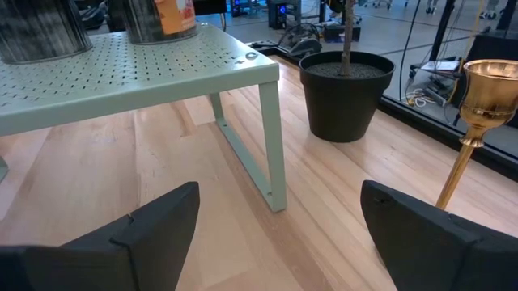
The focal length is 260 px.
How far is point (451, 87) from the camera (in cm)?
257.2
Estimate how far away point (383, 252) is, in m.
0.092
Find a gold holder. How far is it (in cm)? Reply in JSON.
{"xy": [490, 103], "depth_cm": 13.2}
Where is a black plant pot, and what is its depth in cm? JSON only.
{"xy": [342, 99], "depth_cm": 31.3}
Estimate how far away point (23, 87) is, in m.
0.171
